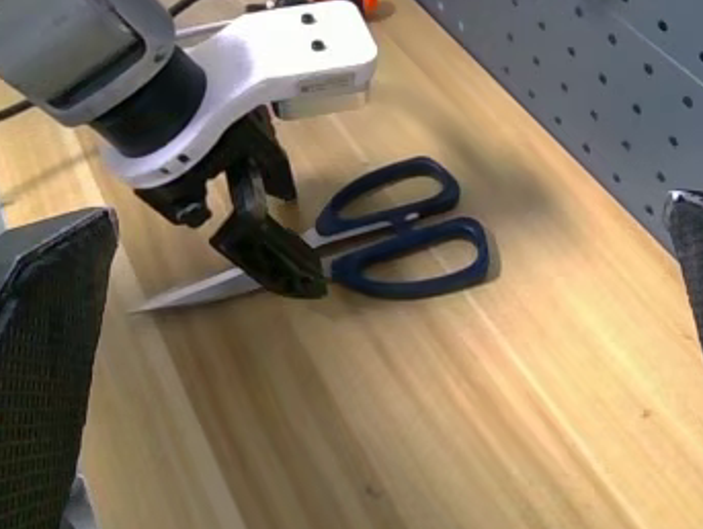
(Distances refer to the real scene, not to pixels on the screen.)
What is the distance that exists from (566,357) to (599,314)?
2.8 cm

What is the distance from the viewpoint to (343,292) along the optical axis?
40.0 cm

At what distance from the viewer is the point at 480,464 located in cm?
34.7

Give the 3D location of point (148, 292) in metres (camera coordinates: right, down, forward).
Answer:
(-0.102, 0.013, 0.409)

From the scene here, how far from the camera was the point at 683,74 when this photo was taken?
337 mm

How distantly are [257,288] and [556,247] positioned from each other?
0.491 feet

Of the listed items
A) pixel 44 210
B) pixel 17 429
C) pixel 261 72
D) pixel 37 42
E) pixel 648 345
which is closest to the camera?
pixel 17 429

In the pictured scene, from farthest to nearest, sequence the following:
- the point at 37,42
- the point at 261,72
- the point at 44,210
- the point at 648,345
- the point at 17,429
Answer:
the point at 44,210 > the point at 648,345 > the point at 261,72 > the point at 37,42 > the point at 17,429

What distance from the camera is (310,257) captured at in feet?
1.255

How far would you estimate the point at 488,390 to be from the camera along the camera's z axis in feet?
1.199

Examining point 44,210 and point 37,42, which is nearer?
point 37,42

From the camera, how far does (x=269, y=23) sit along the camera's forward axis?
32.7 cm

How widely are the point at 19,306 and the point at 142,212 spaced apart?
0.376 metres

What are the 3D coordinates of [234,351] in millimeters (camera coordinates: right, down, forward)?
(-55, 40, 386)

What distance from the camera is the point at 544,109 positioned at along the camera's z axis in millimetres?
445

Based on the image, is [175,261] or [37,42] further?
[175,261]

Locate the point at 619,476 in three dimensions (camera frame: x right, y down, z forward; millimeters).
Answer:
(108, 85, 340)

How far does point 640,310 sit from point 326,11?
198 mm

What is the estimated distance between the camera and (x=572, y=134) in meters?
0.430

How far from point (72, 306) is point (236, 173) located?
0.914 feet

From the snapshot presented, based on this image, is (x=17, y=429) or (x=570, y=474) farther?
(x=570, y=474)

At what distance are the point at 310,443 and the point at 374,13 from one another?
29.3 centimetres

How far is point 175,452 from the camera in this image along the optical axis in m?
0.361
